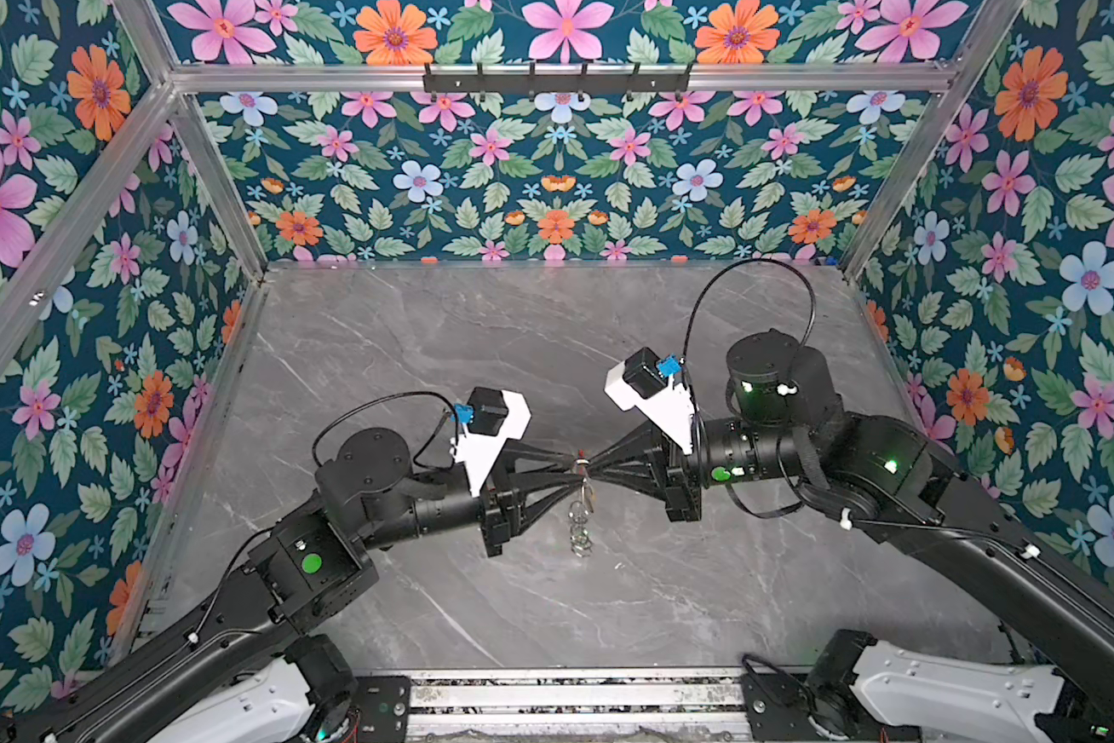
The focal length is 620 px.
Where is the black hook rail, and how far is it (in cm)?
(481, 85), 93.5 cm
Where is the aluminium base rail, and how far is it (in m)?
(500, 711), 0.769 m
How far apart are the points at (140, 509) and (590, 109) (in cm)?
92.2
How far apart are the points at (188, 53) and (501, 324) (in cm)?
64.8
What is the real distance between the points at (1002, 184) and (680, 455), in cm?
73.2
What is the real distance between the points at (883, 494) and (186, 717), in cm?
60.7
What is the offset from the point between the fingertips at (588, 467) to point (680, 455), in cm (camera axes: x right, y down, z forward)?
6.9, -2.8, -7.8
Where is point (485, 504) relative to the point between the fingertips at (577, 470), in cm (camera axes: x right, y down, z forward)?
-8.3, 1.2, -7.1
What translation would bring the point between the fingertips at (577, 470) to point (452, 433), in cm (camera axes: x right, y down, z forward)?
-11.0, -4.9, -7.3
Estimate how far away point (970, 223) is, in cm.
95.1
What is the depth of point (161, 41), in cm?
90.6
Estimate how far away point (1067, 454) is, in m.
0.793
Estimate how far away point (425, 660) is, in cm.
79.6
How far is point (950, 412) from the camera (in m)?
0.999
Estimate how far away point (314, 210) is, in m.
1.166
